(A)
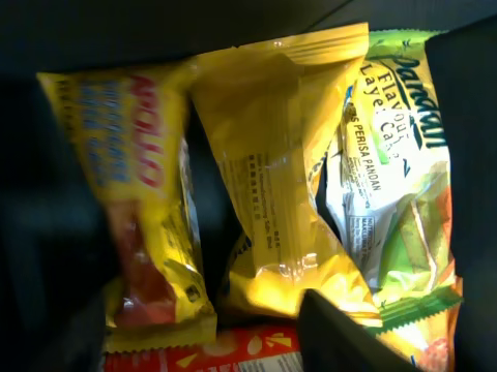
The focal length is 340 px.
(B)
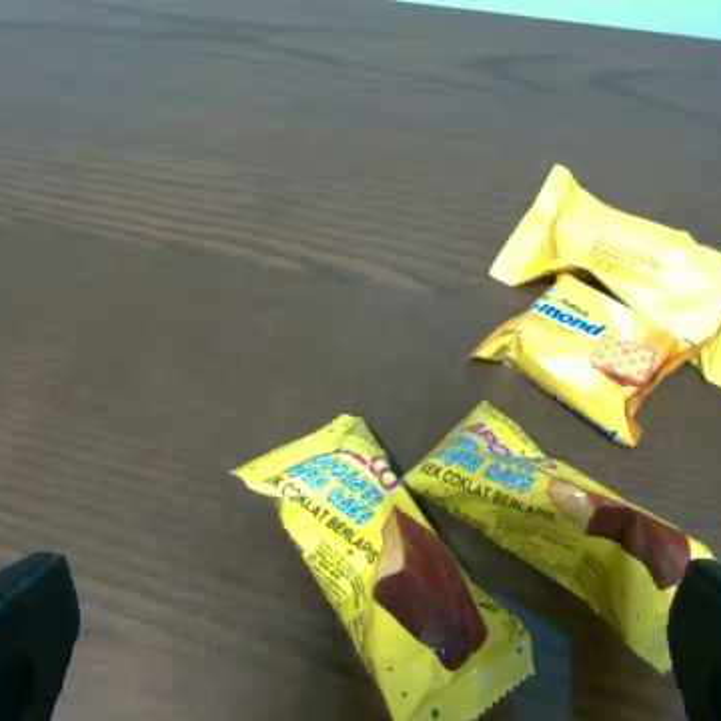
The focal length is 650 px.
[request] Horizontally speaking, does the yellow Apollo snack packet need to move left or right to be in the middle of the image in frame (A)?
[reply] Right.
